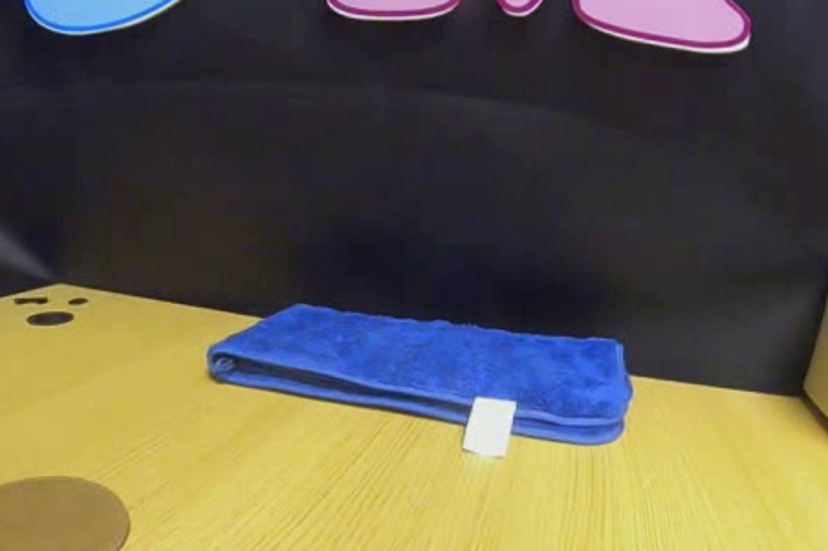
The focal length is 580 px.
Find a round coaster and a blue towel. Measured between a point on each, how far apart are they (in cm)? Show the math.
Round coaster: at (39, 529), depth ≈ 22.7 cm
Blue towel: at (332, 356), depth ≈ 51.1 cm
Gap in the image plane ≈ 13.7 cm
Depth gap = 51.1 - 22.7 = 28.4 cm
Distance = √(gap in the image plane² + depth gap²) = √(13.7² + 28.4²) = 31.5 cm
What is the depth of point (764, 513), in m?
0.320
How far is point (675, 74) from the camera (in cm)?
44.2
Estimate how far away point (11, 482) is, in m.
0.263
